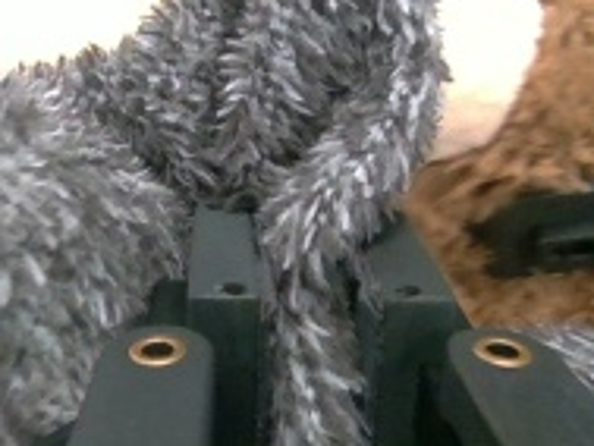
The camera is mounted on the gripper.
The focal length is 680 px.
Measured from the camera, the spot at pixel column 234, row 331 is 8.4 centimetres away.
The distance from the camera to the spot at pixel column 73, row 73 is 13.4 centimetres.
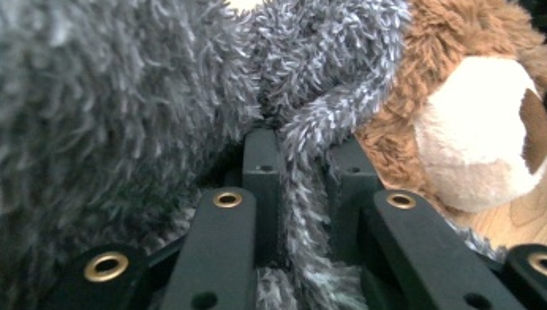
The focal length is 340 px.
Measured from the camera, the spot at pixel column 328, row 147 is 9.6 centimetres away.
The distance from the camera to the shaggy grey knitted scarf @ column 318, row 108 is 9.9 centimetres.
